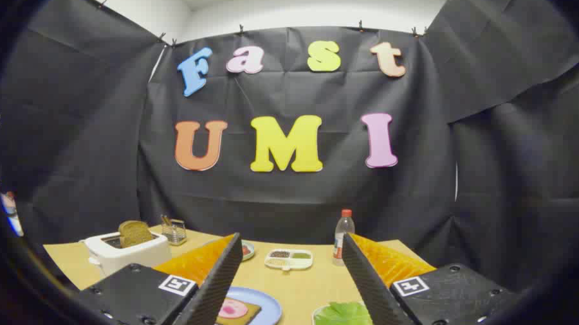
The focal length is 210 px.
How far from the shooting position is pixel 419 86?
0.90 metres

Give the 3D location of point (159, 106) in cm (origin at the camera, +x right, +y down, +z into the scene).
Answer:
(-80.7, -36.9, 103.8)

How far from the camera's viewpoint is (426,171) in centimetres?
87.0

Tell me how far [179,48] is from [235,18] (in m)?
0.64

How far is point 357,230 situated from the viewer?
3.047 ft

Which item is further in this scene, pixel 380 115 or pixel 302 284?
pixel 380 115

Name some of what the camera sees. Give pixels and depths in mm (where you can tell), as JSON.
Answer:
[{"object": "white boxy toaster", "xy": [108, 252]}, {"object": "pale wooden desk", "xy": [296, 293], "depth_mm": 440}, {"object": "flat green lettuce leaf", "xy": [343, 318]}, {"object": "round blue plate", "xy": [263, 313]}, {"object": "white divided condiment dish", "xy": [288, 258], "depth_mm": 658}, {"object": "small clear glass holder", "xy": [174, 230]}]

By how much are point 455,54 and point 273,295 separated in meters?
1.40

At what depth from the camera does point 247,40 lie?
1072 millimetres

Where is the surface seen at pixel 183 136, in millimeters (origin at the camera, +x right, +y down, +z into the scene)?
(-604, -155, 1052)

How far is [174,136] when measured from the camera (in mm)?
1057

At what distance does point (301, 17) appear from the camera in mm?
1196

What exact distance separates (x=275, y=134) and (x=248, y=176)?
0.901 ft

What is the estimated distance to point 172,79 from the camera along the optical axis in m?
1.08

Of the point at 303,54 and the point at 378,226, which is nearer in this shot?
the point at 378,226

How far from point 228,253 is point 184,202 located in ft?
3.46

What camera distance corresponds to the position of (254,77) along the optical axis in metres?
1.05
